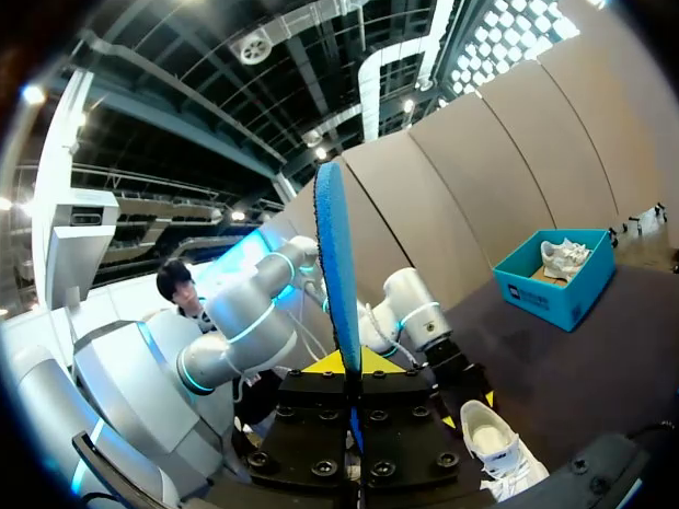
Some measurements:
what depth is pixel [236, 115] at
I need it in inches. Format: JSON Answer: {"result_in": 144.6}
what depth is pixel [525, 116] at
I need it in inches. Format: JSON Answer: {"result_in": 46.1}
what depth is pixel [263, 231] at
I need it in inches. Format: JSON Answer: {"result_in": 80.8}
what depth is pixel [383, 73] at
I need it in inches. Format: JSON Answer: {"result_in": 166.3}
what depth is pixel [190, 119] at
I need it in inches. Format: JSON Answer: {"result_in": 116.4}
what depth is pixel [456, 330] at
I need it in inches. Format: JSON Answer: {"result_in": 30.0}
